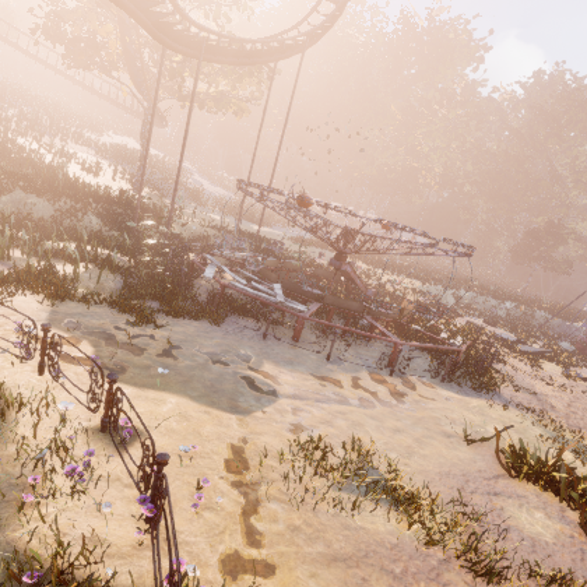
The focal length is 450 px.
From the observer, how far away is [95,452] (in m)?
5.96

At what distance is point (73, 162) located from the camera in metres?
35.4

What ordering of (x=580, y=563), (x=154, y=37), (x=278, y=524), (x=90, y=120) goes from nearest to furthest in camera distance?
(x=278, y=524) < (x=580, y=563) < (x=154, y=37) < (x=90, y=120)

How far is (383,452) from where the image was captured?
842 centimetres

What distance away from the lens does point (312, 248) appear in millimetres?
37859

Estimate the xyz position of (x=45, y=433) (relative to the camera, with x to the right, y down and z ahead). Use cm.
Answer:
(-354, 202, 607)

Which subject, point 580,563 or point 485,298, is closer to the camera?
point 580,563

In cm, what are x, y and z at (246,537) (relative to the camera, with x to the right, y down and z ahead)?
(-58, 304, 520)

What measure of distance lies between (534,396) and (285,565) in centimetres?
1286

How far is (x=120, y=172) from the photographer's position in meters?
37.3

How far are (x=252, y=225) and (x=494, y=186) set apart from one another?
39991mm

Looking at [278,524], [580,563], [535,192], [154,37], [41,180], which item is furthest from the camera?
[535,192]

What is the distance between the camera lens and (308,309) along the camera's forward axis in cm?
1473

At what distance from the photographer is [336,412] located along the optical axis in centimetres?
948

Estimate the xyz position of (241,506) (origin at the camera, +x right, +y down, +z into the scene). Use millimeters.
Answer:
(-716, 2917, 5747)

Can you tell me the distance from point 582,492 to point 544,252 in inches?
2107

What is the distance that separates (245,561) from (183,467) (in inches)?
71.6

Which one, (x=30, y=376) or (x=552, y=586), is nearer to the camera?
(x=552, y=586)

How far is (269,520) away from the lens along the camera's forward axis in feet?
18.5

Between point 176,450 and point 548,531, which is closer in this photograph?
point 176,450

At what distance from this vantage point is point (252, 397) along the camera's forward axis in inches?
361

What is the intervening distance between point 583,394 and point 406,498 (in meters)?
13.9

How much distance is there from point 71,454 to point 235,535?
7.89 feet
